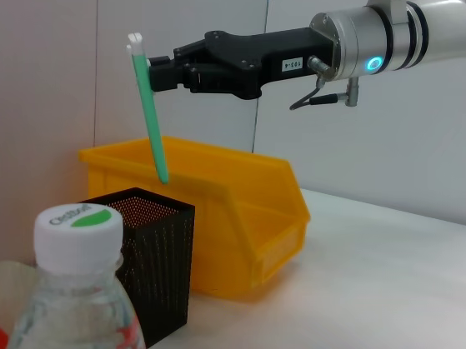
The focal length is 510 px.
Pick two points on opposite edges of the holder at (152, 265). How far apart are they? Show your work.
Actual size ≈ 12.1 cm
Opposite edges: (131, 188), (187, 313)
Size in the image = √((187 - 131)² + (313 - 188)²) = 137 px
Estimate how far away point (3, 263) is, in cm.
41.2
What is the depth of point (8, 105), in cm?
48.2
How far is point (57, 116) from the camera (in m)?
0.537
